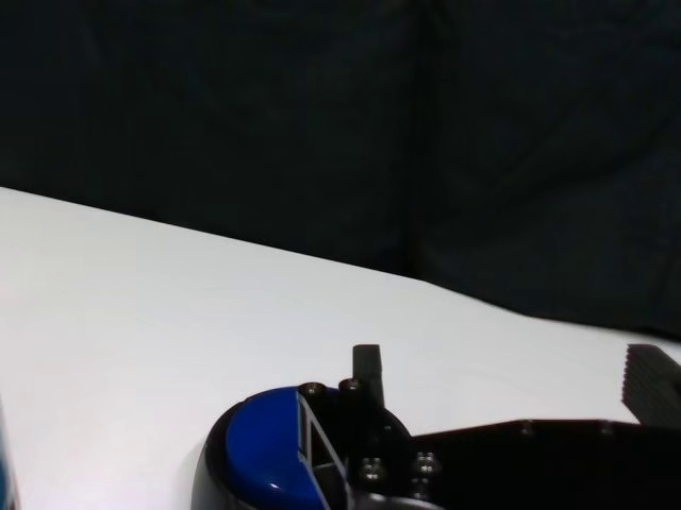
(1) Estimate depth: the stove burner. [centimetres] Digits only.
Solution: no stove burner in this image
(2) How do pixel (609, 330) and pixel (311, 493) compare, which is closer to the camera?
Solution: pixel (311, 493)
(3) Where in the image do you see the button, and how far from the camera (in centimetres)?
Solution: (270, 451), 22.7 cm
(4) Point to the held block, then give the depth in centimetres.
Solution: not visible
